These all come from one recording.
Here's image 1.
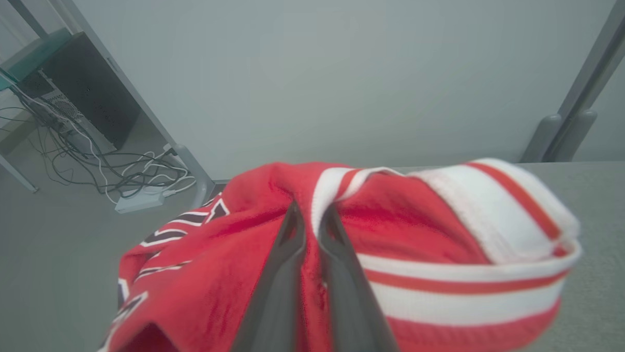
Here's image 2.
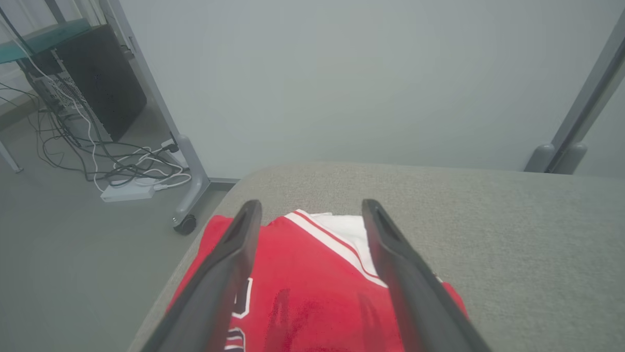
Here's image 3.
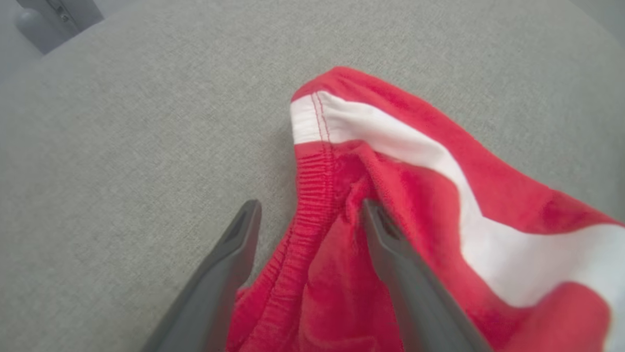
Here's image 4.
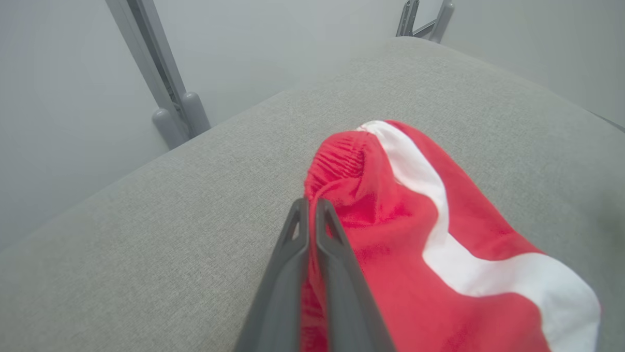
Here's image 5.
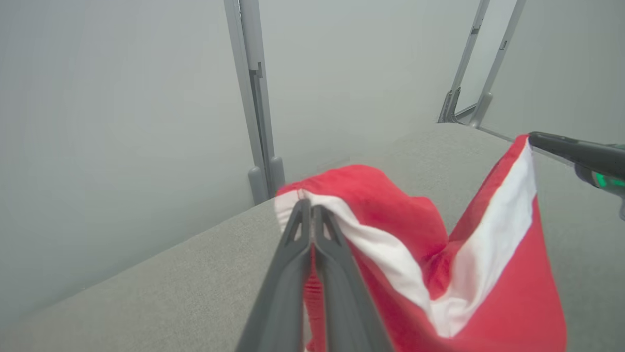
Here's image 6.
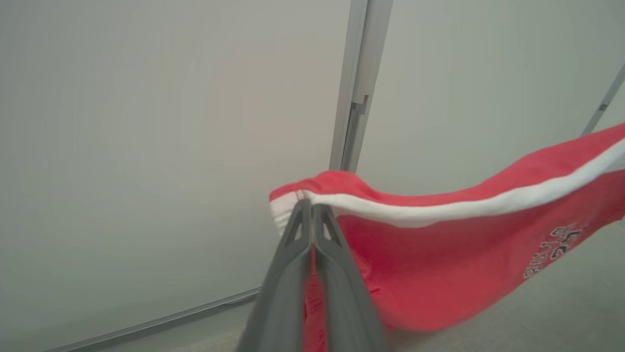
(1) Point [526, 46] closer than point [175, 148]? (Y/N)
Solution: N
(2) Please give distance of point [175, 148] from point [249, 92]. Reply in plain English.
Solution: Point [249, 92] lies at a distance from point [175, 148] of about 4.7 inches.
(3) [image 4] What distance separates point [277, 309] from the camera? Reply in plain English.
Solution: Relative to the camera, point [277, 309] sits at a depth of 2.3 inches.
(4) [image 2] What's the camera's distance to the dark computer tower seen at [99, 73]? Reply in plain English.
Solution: The distance between the lens and the dark computer tower seen at [99, 73] is 46.2 inches.
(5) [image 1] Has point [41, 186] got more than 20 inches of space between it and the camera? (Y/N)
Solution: Y
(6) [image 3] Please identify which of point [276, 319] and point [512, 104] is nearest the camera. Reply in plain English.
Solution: Of point [512, 104] and point [276, 319], the one nearer the lens is point [276, 319].
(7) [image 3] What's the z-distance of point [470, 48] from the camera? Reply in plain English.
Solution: The range from the camera to point [470, 48] is 8.3 inches.
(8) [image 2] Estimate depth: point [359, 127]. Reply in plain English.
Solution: Along the camera's viewing axis, point [359, 127] is 24.2 inches out.
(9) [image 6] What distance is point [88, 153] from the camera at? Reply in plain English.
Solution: The z-distance from the camera to point [88, 153] is 11.5 inches.
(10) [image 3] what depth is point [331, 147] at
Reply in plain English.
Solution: The camera is separated from point [331, 147] by 4.4 inches.
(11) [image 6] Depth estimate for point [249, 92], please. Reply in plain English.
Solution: Point [249, 92] has a depth from the camera of 13.4 inches.
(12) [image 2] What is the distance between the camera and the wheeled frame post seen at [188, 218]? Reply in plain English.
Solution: The photo places the wheeled frame post seen at [188, 218] at a depth of 29.0 inches.
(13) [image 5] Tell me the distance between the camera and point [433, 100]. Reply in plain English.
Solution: The photo places point [433, 100] at a depth of 44.1 inches.
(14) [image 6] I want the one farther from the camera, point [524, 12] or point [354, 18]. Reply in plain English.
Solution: Of point [524, 12] and point [354, 18], the one farther from the camera is point [524, 12].
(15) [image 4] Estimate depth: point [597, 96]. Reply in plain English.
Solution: The depth of point [597, 96] is 30.1 inches.
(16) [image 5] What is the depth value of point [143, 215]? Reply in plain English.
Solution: The camera is separated from point [143, 215] by 22.0 inches.
